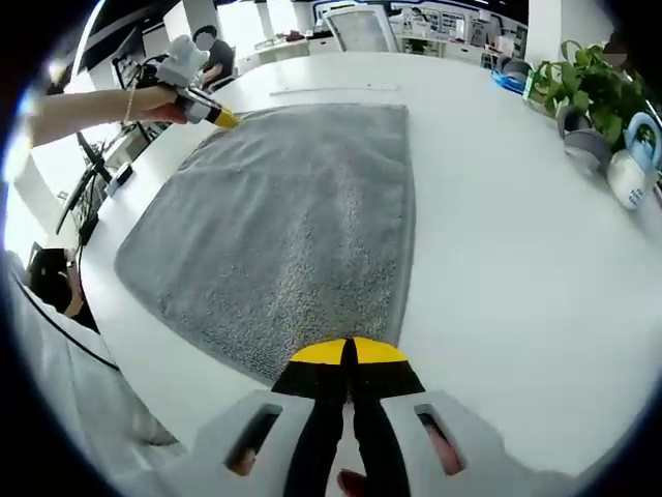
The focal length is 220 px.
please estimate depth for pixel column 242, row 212 around 18.7 cm
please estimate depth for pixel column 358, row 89 around 34.7 cm
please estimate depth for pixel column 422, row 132 around 23.8 cm
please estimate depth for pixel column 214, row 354 around 12.4 cm
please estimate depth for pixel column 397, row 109 around 27.3 cm
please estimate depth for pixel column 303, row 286 around 14.5 cm
